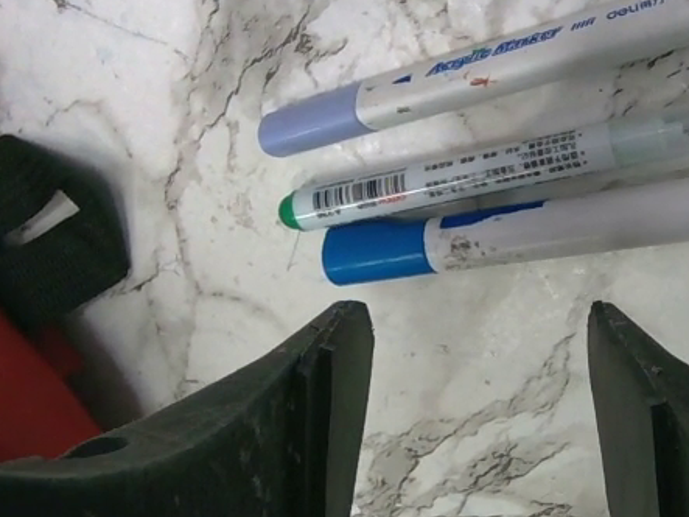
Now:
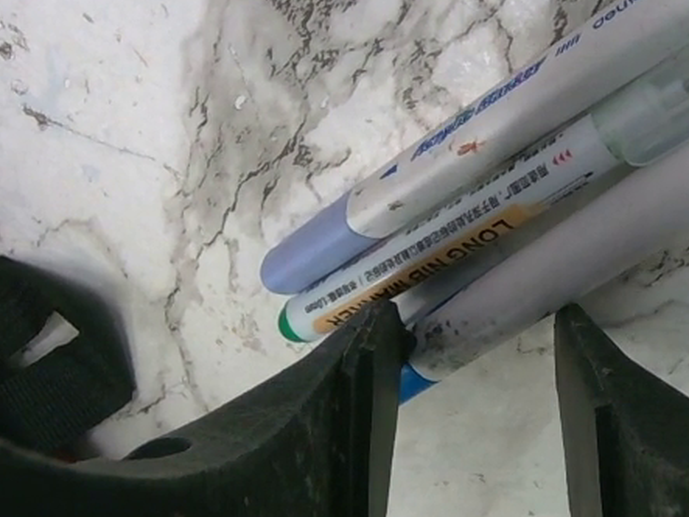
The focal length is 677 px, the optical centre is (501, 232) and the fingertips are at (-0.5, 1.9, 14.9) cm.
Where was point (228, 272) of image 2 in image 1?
[227, 153]
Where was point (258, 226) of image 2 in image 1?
[259, 109]
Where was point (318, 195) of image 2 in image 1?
[315, 80]
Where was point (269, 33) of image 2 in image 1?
out of view
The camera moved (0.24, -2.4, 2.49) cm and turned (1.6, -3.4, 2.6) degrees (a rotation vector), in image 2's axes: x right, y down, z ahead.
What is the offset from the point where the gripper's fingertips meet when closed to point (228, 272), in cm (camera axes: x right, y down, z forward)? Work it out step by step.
Match in image 1: (227, 153)
Lens distortion: small
With the camera's turn undone = (227, 153) rotated by (-1.6, 3.4, -2.6) degrees = (271, 185)
Disparity in y = 185 − 272 = -87 px
Pixels from centre = 185 − 232 = -47 px
Depth = (focal length × move down − pixels from centre × move ahead) ÷ disparity = (677 × (-2.4) − (-47) × 2.49) ÷ (-87) = (-1624.8 − (-117.03)) ÷ (-87) = -1507.77 ÷ (-87) = 17.3 cm
Right of the camera = (x − centre x) × depth ÷ focal length = (228 − 501) × 17.3 ÷ 677 = -7.0 cm
Down from the camera = (y − centre y) × depth ÷ focal length = (272 − 232) × 17.3 ÷ 677 = 1.0 cm
From the fingertips = (right, down, depth) − fingertips = (-7.0, 1.0, 17.3) − (-0.5, 1.9, 14.9) = (-6.5, -0.9, 2.4) cm
Between the fingers? no
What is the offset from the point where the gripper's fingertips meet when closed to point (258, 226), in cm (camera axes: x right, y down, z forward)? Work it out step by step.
Match in image 1: (259, 109)
Lens distortion: small
With the camera's turn undone = (259, 109) rotated by (-1.6, 3.4, -2.6) degrees = (300, 141)
Disparity in y = 141 − 226 = -85 px
Pixels from centre = 141 − 232 = -91 px
Depth = (focal length × move down − pixels from centre × move ahead) ÷ disparity = (677 × (-2.4) − (-91) × 2.49) ÷ (-85) = (-1624.8 − (-226.59)) ÷ (-85) = -1398.21 ÷ (-85) = 16.4 cm
Right of the camera = (x − centre x) × depth ÷ focal length = (258 − 501) × 16.4 ÷ 677 = -5.9 cm
Down from the camera = (y − centre y) × depth ÷ focal length = (226 − 232) × 16.4 ÷ 677 = -0.1 cm
From the fingertips = (right, down, depth) − fingertips = (-5.9, -0.1, 16.4) − (-0.5, 1.9, 14.9) = (-5.4, -2.0, 1.5) cm
Between the fingers? no
